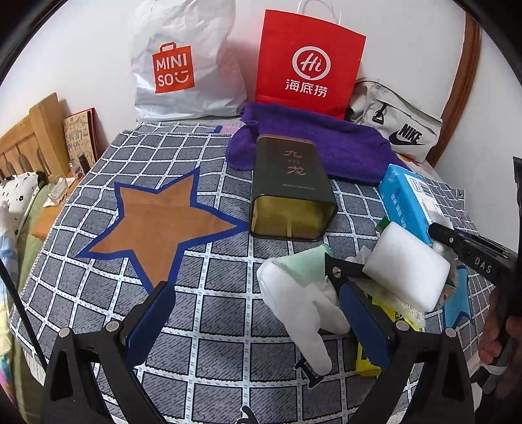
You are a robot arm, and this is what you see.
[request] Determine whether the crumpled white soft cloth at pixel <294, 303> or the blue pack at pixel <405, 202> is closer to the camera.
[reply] Of the crumpled white soft cloth at pixel <294, 303> and the blue pack at pixel <405, 202>, the shallower in depth is the crumpled white soft cloth.
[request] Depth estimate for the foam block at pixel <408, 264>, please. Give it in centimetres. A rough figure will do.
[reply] Measured from the camera, the foam block at pixel <408, 264> is 13 cm away.
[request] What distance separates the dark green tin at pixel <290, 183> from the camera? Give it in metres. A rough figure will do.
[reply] The estimated depth of the dark green tin at pixel <290, 183> from the camera is 0.18 m.
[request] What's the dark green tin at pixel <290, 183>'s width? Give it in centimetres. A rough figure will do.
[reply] To fit around the dark green tin at pixel <290, 183>, the fingers should spread 8 cm.
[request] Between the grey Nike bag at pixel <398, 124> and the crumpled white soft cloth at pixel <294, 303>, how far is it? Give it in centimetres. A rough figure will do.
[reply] Between the crumpled white soft cloth at pixel <294, 303> and the grey Nike bag at pixel <398, 124>, the distance is 54 cm.
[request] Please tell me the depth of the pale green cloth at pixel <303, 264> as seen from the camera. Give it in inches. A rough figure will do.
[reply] In camera coordinates, the pale green cloth at pixel <303, 264> has a depth of 7 in.
